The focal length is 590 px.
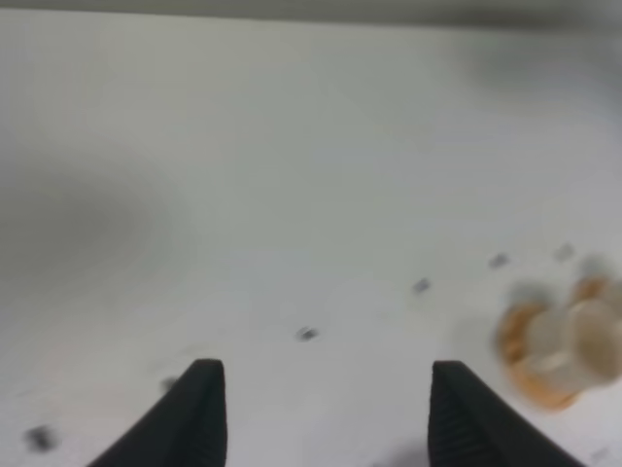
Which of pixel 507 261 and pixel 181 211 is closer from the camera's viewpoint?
pixel 181 211

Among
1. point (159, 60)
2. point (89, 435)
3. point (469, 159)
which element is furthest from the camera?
point (469, 159)

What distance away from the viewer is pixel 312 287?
33.6 centimetres

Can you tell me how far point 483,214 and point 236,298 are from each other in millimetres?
215

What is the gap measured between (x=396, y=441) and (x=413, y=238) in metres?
0.130

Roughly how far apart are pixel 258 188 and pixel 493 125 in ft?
0.771

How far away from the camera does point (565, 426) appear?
39.9 cm

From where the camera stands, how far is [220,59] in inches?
14.39

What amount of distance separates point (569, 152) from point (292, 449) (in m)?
0.379

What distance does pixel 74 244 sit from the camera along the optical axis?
28.0cm

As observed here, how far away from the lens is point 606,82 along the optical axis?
0.617 metres

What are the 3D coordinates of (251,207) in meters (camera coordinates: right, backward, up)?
(-0.033, -0.337, 0.012)

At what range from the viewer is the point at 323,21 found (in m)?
0.434

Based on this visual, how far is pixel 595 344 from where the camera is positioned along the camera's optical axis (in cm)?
38.2

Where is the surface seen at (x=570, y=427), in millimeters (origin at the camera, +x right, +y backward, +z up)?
(175, -402, -133)

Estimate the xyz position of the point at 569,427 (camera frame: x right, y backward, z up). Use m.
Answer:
(0.174, -0.401, -0.133)

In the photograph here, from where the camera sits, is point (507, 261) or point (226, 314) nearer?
point (226, 314)

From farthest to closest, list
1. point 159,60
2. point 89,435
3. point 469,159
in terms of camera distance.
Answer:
point 469,159 → point 159,60 → point 89,435

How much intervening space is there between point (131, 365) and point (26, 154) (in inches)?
4.41

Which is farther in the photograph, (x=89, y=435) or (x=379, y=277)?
(x=379, y=277)

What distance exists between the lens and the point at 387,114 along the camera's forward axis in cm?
42.3

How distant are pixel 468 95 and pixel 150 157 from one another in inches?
10.97

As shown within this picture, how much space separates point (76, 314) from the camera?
268mm
